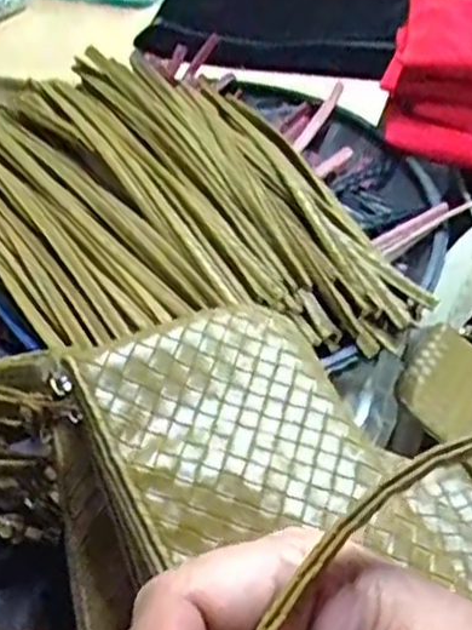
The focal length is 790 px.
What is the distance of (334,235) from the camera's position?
0.586 m

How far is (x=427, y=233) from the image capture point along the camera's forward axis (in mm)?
647

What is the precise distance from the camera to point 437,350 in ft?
2.358

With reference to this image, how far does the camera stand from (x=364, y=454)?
329 millimetres

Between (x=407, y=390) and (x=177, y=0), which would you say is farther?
(x=177, y=0)

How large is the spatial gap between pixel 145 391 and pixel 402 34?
2.122 ft

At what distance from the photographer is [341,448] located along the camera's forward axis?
1.076ft

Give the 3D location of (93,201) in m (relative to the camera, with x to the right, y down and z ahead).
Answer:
(-0.107, -0.084, 0.601)

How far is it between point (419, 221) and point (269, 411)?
0.346 meters

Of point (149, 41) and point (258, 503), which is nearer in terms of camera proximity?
point (258, 503)

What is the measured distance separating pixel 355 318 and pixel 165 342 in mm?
228

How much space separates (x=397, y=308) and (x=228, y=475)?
0.911ft

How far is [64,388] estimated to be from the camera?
0.333 m

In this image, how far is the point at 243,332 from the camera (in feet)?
1.184

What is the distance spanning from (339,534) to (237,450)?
16.2 cm

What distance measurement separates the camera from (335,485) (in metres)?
0.316

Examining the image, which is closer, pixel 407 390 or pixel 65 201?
pixel 65 201

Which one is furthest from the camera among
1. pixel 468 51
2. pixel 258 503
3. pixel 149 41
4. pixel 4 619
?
pixel 149 41

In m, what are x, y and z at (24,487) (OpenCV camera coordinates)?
(-0.108, 0.088, 0.397)

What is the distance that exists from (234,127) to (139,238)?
17.1 centimetres

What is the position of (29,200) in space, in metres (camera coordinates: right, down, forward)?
(-0.160, -0.088, 0.620)

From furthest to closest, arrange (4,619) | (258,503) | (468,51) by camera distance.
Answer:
(468,51)
(4,619)
(258,503)

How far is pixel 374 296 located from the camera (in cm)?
55.4
